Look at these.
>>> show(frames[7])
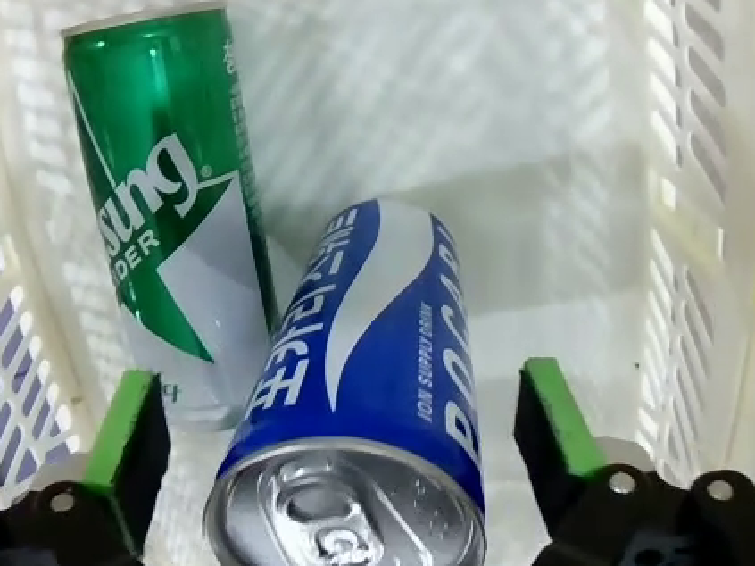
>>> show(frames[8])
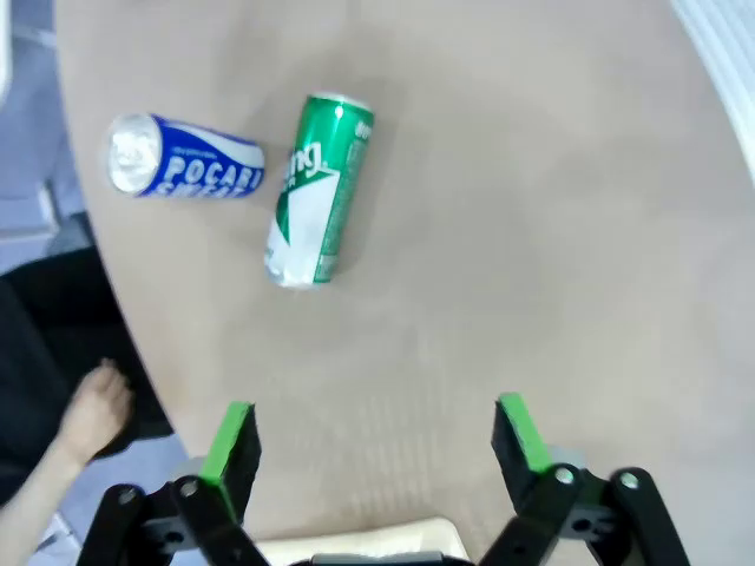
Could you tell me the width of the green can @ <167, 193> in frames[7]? roughly 4.9 centimeters
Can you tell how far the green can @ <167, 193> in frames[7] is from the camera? roughly 17.6 centimeters
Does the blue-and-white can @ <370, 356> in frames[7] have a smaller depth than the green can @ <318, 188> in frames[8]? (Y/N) Y
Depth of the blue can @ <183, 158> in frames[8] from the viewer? roughly 23.2 centimeters
